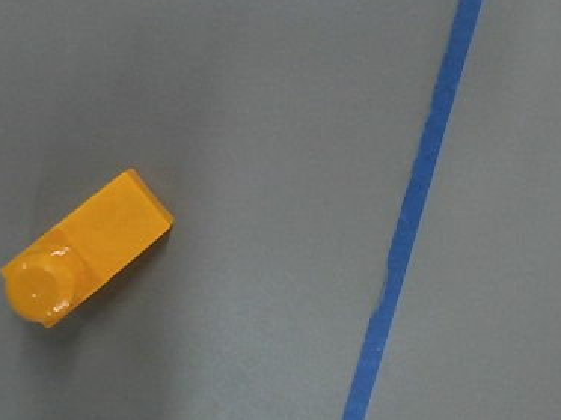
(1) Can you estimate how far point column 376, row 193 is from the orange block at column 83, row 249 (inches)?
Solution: 5.1 inches
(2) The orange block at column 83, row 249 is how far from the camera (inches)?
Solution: 11.0 inches
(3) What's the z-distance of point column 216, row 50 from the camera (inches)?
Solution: 12.0 inches
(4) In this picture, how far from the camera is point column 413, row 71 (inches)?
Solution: 12.2 inches
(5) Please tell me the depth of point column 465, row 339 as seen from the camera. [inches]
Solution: 12.9 inches
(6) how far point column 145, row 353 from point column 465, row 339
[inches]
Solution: 5.8 inches
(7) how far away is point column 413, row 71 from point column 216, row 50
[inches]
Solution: 3.5 inches
